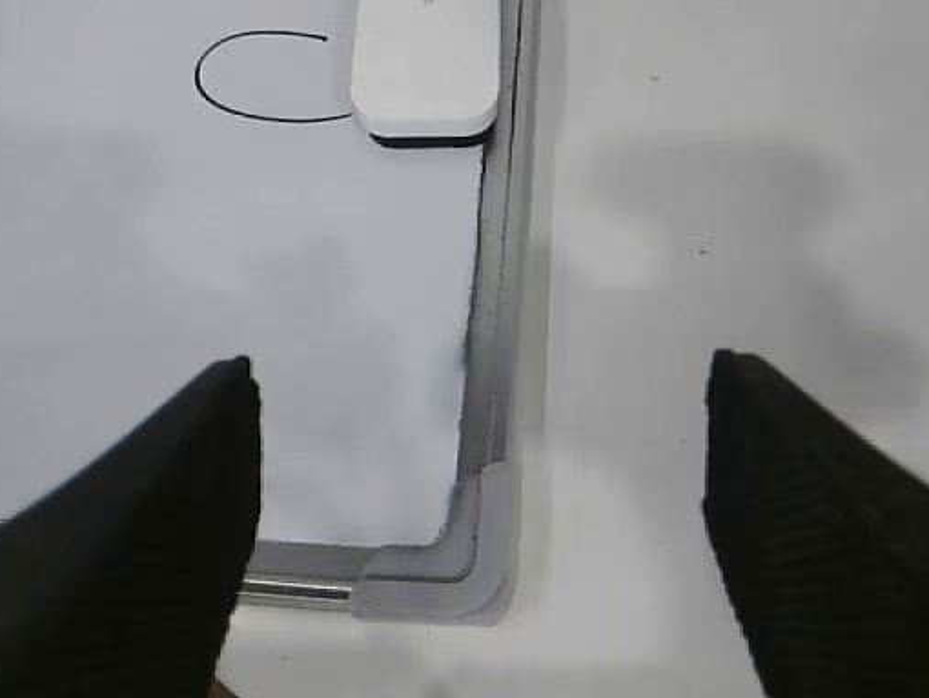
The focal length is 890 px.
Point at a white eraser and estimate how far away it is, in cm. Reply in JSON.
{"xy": [428, 6], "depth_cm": 38.2}
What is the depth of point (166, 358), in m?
0.329
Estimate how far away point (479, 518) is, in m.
0.289
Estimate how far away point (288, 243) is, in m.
0.356
